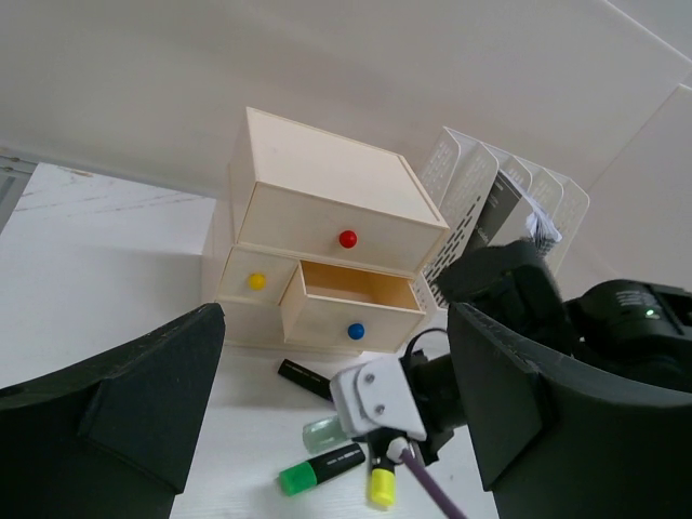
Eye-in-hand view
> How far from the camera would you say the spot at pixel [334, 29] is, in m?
0.640 metres.
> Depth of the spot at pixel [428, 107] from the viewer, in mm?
764 millimetres.
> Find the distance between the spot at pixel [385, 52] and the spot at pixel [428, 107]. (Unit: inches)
5.3 inches.
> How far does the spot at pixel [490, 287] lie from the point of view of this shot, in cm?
26.9 centimetres.
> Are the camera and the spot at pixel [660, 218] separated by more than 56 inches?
No.
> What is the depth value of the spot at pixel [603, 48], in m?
0.765 metres.
